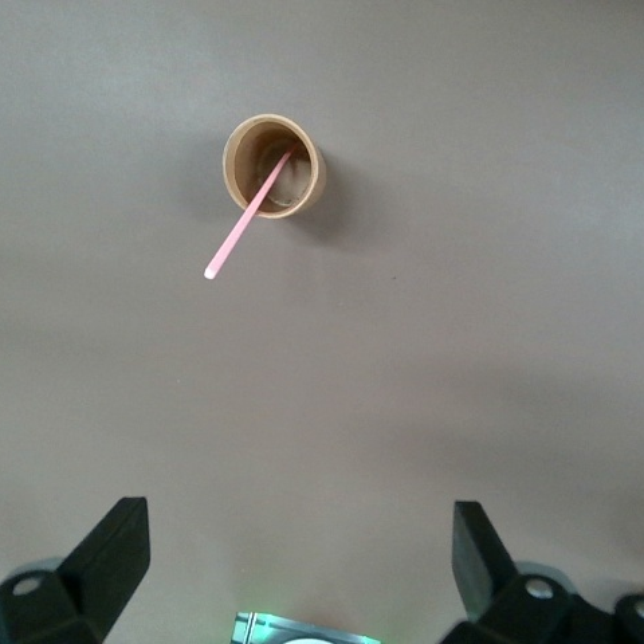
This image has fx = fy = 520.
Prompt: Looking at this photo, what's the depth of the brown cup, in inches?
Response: ~20.9 inches

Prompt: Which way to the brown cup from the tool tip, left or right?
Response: left

